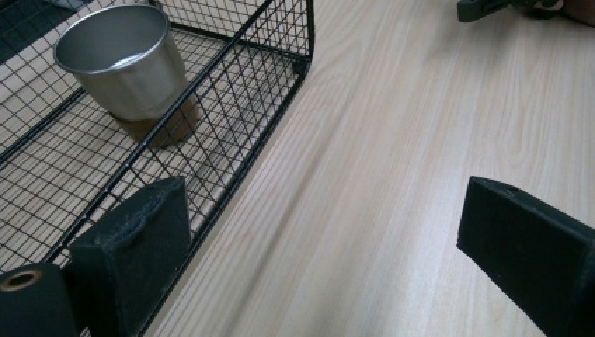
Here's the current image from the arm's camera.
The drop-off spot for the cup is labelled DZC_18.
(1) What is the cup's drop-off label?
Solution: The cup's drop-off label is DZC_18.
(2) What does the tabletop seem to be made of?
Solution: It seems to be wood or a wood-look laminate.
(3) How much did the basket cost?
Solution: I can't tell the basket's price from a photo.
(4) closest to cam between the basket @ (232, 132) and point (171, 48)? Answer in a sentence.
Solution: Comparing how far the basket @ (232, 132) and point (171, 48) are from the camera, the nearer is point (171, 48).
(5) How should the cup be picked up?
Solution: Grip it gently by its rim or sides and lift it straight up so it clears the basket.
